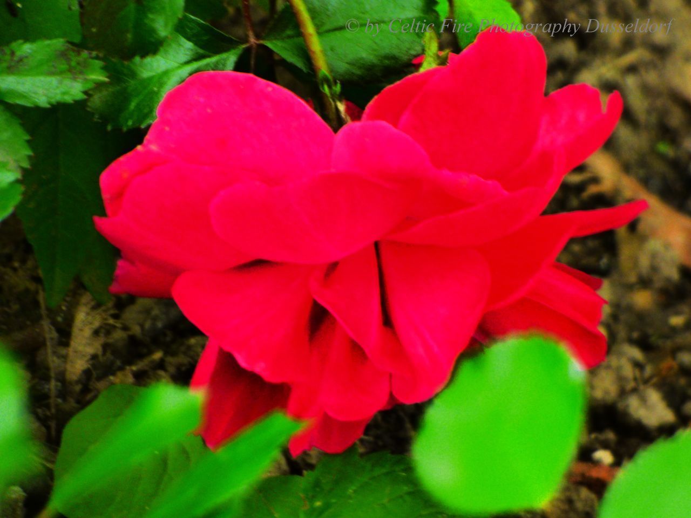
Which is nearer in depth, the flower petal at (308, 216) or the blurred green leaf at (68, 198)? Answer in a sentence.
The flower petal at (308, 216) and the blurred green leaf at (68, 198) differ in depth, and the closer of them is the flower petal.
Does pixel (237, 196) appear deeper in the image than pixel (187, 39)?
no
does the camera sit more than 7 centimeters from the red rose flower at (361, 234)
yes
Tell me the distance between the red rose flower at (361, 234) and the blurred green leaf at (68, 198). Answer in a sentence.
The actual distance between the red rose flower at (361, 234) and the blurred green leaf at (68, 198) is close to 7.8 centimeters.
How far does pixel (314, 202) lie from the point of view of this shot? Answer in a sentence.
The estimated depth of pixel (314, 202) from the camera is 13.5 centimeters.
camera to pixel (244, 90) distance pls
Tell me briefly.
Looking through the camera, pixel (244, 90) is about 14.4 centimeters away.
